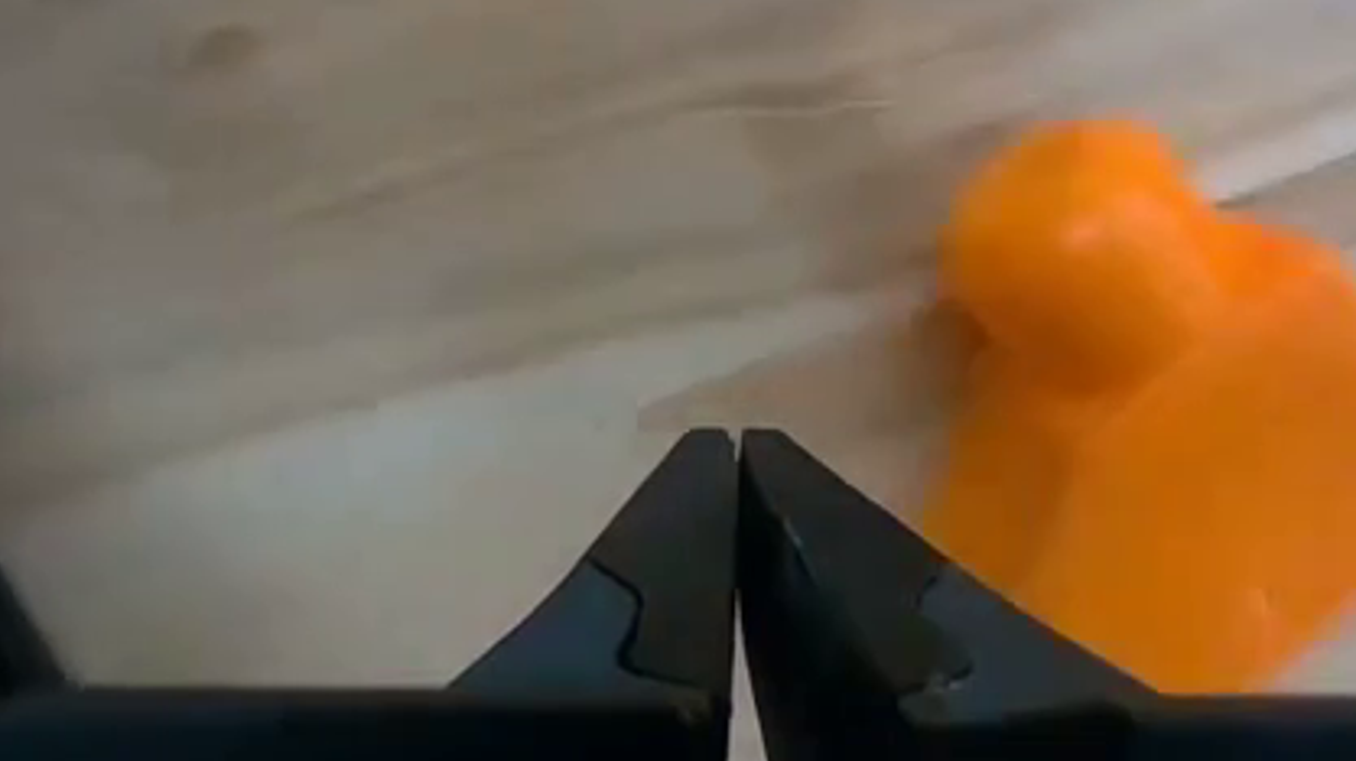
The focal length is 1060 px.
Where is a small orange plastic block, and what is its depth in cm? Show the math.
Pixel: (1217, 456)
Endpoints: (966, 188), (1322, 632)
Size in pixels = sqrt((1322 - 966)^2 + (632 - 188)^2) = 569 px
True size ≈ 6.0 cm
Distance from the camera = focal length * true size / size in pixels = 1060 * 6.0 / 569 = 11.2 cm
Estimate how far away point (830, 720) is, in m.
0.071
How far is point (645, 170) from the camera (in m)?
0.126
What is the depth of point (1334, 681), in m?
0.156
